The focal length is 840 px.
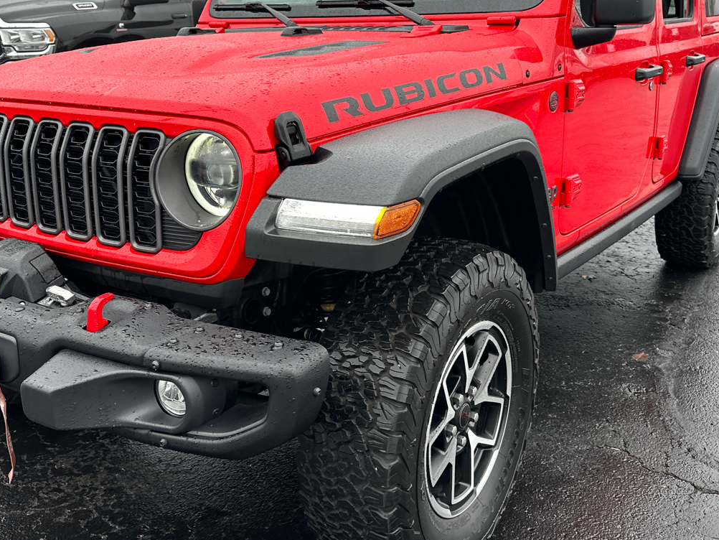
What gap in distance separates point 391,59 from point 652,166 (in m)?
2.06

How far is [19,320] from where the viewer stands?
2.08 metres

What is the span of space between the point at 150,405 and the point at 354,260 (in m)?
0.60

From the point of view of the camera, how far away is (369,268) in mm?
1906

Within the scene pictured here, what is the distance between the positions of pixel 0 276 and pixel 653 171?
307 centimetres

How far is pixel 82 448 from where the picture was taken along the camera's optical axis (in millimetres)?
3136

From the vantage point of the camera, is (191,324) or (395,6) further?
(395,6)

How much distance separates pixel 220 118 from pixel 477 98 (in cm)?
95

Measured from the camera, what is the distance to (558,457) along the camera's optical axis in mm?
3131

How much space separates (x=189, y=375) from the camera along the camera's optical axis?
190 cm

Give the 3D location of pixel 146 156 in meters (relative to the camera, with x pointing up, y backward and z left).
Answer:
(0.29, -2.13, 0.55)

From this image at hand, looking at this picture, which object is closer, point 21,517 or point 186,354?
point 186,354

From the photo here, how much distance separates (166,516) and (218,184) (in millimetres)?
1236

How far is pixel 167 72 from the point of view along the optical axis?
91.3 inches

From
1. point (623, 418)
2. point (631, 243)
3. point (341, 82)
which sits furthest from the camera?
point (631, 243)

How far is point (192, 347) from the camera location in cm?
192

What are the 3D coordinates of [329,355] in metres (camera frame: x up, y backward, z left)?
(-0.21, -2.11, 0.08)

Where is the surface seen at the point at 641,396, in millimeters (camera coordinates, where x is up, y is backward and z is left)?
(-515, -3608, -1161)

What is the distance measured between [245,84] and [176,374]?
76 cm

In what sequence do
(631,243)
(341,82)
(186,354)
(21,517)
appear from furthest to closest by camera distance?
(631,243), (21,517), (341,82), (186,354)

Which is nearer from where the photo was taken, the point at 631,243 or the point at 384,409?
the point at 384,409

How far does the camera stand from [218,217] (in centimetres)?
208

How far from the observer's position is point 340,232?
192 cm
